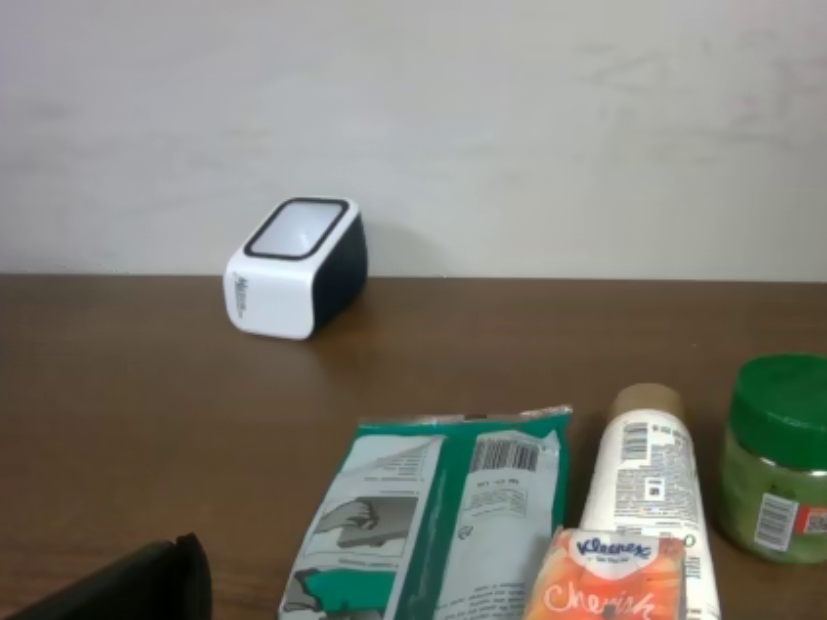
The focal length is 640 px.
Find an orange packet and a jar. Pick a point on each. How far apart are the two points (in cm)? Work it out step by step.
Orange packet: pixel (607, 609), depth ~ 22.6 cm
Jar: pixel (810, 407), depth ~ 27.6 cm
Offset across the image ~ 11.8 cm
Depth offset = 27.6 - 22.6 = 5.0 cm
Distance = sqrt(offset across the image**2 + depth offset**2) = sqrt(11.8**2 + 5.0**2) = 12.8 cm
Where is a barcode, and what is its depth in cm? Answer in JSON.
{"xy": [775, 521], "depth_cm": 29.4}
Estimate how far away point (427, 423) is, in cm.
40.9
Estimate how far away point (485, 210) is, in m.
0.60
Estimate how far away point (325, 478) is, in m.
0.38
